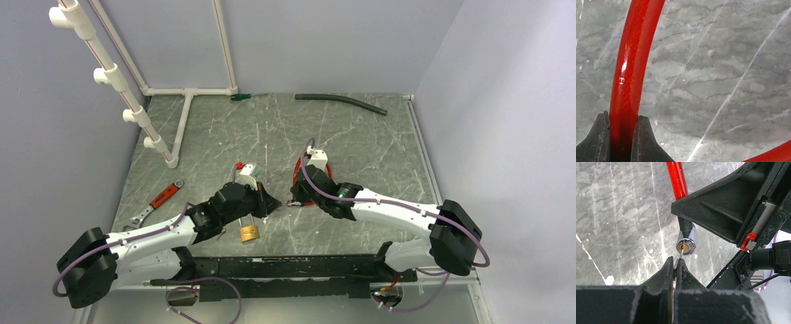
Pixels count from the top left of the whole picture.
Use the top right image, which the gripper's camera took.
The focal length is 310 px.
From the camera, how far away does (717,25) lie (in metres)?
0.237

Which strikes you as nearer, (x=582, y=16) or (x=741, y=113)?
(x=741, y=113)

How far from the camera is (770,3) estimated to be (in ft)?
0.752

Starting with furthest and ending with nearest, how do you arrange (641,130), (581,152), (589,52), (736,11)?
(589,52)
(736,11)
(641,130)
(581,152)

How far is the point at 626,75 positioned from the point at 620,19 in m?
0.143

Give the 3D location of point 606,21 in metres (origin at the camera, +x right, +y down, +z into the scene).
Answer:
(-0.065, -0.049, 0.254)

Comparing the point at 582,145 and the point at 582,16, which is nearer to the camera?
the point at 582,145

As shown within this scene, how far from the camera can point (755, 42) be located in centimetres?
23.2

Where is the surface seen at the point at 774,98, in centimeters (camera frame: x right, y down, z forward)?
(6.3, 1.2, 23.0)

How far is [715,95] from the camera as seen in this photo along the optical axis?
0.238m

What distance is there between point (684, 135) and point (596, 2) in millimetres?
132

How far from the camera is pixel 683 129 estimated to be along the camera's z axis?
243mm

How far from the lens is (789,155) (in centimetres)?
21.2

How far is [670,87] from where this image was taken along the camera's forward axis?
24.5cm

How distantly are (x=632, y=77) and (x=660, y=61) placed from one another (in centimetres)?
12.5

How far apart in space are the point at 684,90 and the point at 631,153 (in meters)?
0.150

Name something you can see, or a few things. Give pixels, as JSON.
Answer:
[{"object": "red cable lock", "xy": [644, 36]}]

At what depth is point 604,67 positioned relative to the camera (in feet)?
0.838
